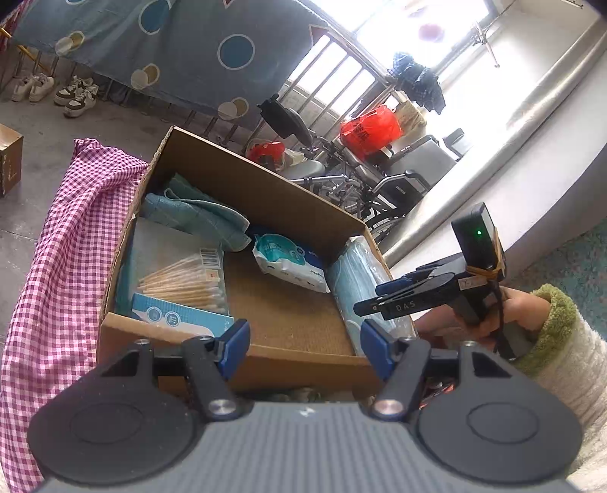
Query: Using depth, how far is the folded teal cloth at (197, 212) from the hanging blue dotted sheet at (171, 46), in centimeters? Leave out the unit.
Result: 142.0
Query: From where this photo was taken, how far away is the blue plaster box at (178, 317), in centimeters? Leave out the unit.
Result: 25.0
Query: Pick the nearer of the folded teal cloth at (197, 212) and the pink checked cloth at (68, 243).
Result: pink checked cloth
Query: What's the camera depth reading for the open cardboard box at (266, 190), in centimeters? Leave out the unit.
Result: 41.4
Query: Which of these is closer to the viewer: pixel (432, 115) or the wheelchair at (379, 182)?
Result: wheelchair at (379, 182)
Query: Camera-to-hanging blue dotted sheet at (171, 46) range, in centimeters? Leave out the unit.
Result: 106.5
